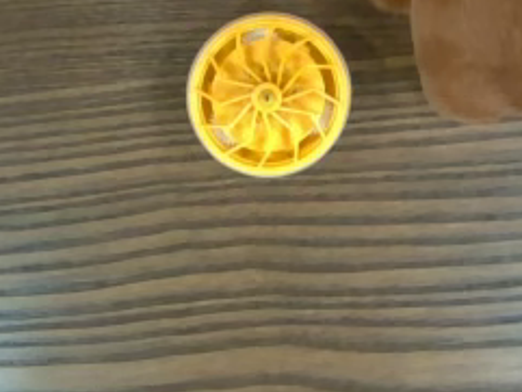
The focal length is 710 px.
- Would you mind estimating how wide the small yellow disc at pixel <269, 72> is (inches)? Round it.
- approximately 2 in
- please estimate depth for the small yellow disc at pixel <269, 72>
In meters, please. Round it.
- approximately 0.22 m
